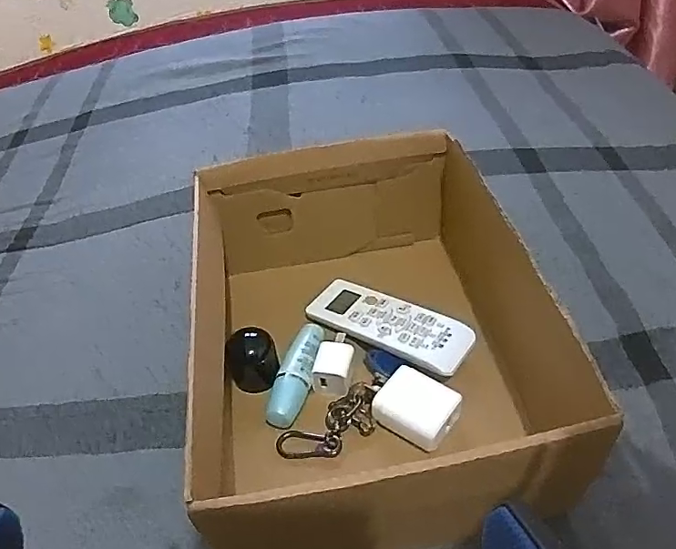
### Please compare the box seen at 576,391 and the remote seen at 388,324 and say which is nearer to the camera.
box

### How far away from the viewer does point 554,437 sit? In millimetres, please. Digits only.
247

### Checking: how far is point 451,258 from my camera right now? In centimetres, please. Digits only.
50.6

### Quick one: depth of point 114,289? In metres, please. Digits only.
0.521

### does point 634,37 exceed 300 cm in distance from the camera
nope

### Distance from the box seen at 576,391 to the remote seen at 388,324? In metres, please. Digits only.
0.166

